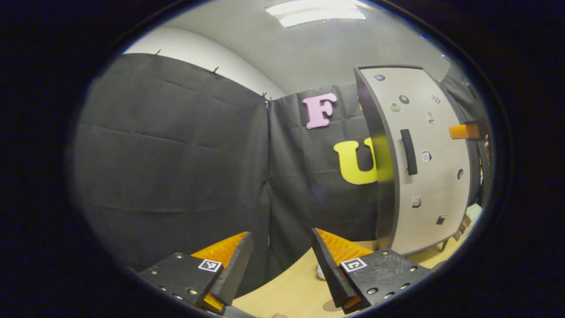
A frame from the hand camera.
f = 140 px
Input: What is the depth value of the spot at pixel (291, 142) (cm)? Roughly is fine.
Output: 107 cm
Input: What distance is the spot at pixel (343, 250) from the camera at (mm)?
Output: 90 mm
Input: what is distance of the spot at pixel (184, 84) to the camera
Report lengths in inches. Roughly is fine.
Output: 24 in
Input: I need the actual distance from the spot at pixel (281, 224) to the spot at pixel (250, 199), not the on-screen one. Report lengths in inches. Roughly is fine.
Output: 13 in
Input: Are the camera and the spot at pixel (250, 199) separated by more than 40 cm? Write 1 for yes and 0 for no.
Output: 1
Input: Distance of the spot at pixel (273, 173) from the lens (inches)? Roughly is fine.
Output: 42 in
